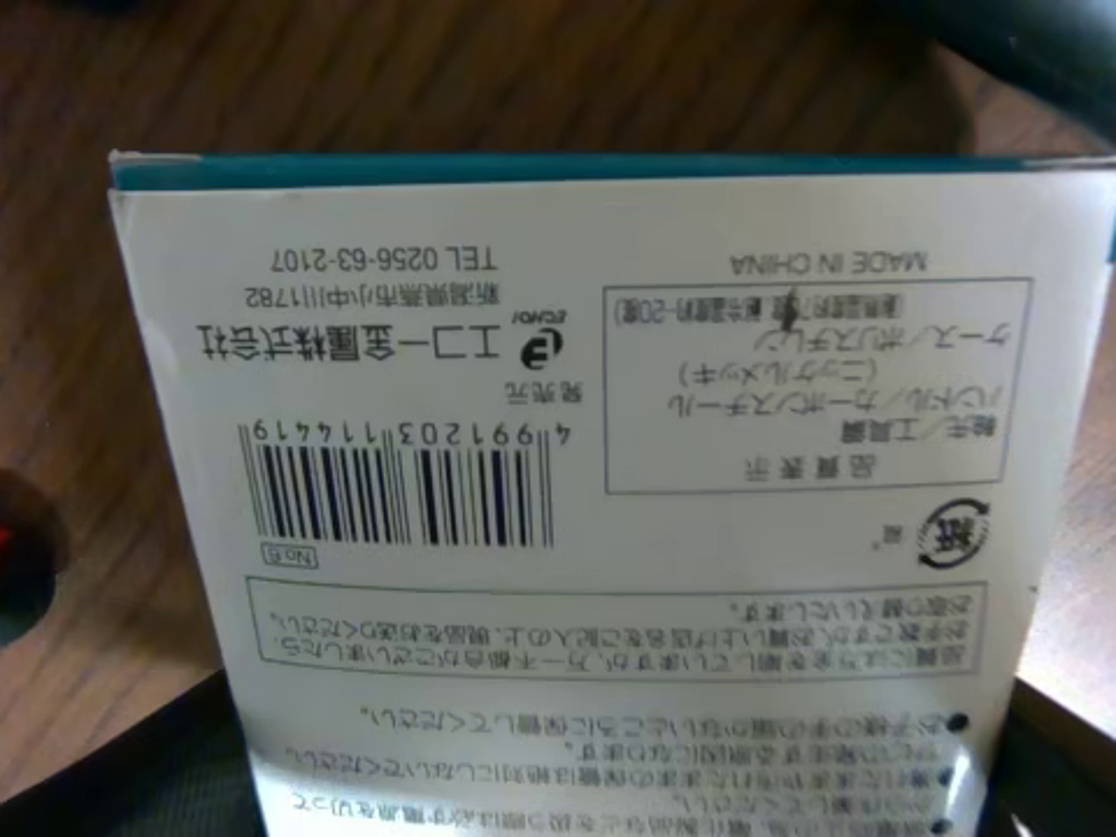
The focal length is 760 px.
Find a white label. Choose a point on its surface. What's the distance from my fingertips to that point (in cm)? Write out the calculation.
Where the fingertips would meet: pixel (593, 692), depth: about 9.5 cm
White label: pixel (619, 438), depth: about 6.0 cm
Ahead = object depth - fingertip depth = 6.0 - 9.5 = -3.5 cm
Right of the fingertips: about 0.2 cm
Down from the fingertips: about -3.3 cm
Total distance = sqrt(ahead^2 + right^2 + down^2) = sqrt((-3.5)^2 + 0.2^2 + (-3.3)^2) = 4.8 cm
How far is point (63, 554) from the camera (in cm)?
9.0
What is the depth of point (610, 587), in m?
0.064
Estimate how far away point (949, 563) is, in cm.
6.3
